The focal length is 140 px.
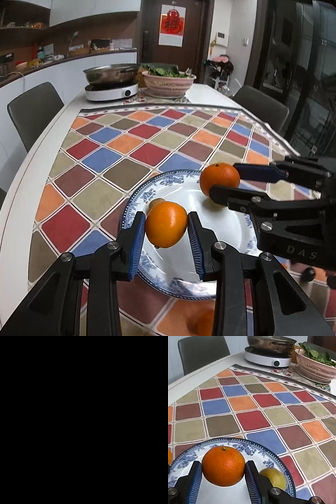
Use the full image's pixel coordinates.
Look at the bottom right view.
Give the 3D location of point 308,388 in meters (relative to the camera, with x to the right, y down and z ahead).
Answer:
(0.234, -0.128, 0.533)

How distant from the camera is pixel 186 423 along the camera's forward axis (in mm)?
308

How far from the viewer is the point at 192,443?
26.6cm

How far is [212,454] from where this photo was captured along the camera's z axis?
114 millimetres

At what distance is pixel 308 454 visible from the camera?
11.08 inches

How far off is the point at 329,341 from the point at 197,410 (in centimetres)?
218.1

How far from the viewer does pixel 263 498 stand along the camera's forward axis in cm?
7.4

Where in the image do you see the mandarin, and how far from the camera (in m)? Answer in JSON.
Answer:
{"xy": [224, 466], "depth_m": 0.109}

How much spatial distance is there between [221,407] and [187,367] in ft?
1.566

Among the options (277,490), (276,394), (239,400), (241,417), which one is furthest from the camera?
(276,394)

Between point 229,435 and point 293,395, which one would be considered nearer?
point 229,435

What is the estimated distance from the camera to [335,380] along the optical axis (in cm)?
69.4

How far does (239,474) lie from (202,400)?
31.6 cm

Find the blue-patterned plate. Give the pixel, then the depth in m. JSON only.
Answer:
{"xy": [280, 463], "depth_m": 0.240}

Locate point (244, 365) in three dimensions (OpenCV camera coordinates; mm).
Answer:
(-28, -260, 641)

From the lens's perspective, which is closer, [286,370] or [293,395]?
[293,395]

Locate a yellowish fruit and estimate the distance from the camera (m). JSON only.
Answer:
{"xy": [275, 477], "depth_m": 0.183}

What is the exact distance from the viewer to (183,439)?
270 millimetres

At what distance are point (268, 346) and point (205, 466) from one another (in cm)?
60.8

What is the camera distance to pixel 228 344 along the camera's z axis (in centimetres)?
148.4
